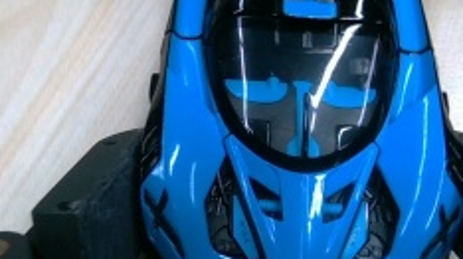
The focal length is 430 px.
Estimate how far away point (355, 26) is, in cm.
8.5
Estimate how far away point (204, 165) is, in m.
0.077
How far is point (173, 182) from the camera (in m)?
0.076
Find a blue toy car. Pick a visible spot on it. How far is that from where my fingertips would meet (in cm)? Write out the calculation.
Where the fingertips would meet: at (294, 153), depth ~ 11.2 cm
Blue toy car: at (299, 194), depth ~ 7.4 cm
Ahead = object depth - fingertip depth = 7.4 - 11.2 = -3.8 cm
Right of the fingertips ~ -0.3 cm
Down from the fingertips ~ 0.5 cm
Straight-line distance = sqrt(ahead**2 + right**2 + down**2) = sqrt((-3.8)**2 + (-0.3)**2 + 0.5**2) = 3.8 cm
